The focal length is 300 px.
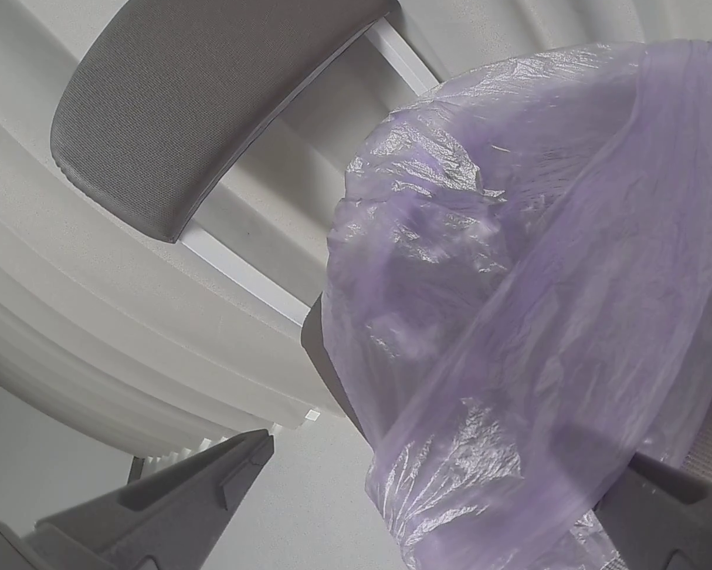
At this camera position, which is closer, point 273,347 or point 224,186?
point 224,186

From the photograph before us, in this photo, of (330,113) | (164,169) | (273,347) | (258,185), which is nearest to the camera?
(164,169)

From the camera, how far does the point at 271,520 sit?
81.3 cm

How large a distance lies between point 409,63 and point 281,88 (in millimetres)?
185

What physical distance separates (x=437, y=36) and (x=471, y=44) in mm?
45

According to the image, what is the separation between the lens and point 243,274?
338mm

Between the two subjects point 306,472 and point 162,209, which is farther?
point 306,472

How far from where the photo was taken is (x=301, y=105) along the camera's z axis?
0.342 meters

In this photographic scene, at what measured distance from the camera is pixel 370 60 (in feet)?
1.148

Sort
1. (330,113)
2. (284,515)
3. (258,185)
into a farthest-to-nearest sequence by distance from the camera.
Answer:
(284,515) → (258,185) → (330,113)

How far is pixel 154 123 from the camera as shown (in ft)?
0.767

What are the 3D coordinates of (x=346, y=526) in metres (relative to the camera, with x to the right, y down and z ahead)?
(-0.042, 0.590, 0.631)

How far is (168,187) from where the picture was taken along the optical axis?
0.829 ft

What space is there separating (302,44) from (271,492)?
1125mm

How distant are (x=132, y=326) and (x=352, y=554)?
2.308 ft

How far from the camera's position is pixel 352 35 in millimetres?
295

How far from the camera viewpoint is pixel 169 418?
101.2cm

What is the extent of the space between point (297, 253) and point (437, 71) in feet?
1.165

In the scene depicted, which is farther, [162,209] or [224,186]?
[224,186]

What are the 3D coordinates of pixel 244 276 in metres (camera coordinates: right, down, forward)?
(-0.127, -0.010, 0.340)

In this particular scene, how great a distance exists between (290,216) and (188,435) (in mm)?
1159

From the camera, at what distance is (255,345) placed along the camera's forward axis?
0.619 metres

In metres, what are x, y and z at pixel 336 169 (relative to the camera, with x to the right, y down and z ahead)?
(-0.028, -0.154, 0.397)
